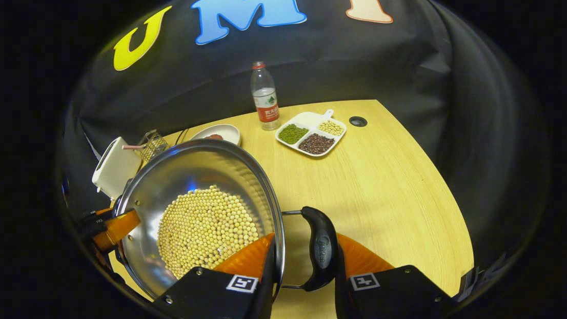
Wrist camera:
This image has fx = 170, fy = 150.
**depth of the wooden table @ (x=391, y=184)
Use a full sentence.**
The range from the camera to the wooden table @ (x=391, y=184) is 27.2 centimetres.

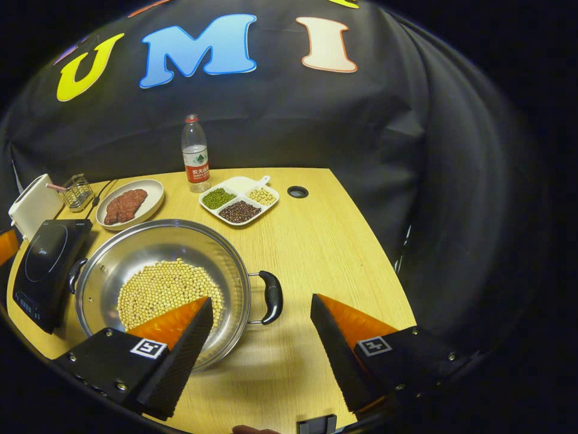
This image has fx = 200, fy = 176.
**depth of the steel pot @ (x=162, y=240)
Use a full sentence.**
The range from the camera to the steel pot @ (x=162, y=240) is 26.0 centimetres.

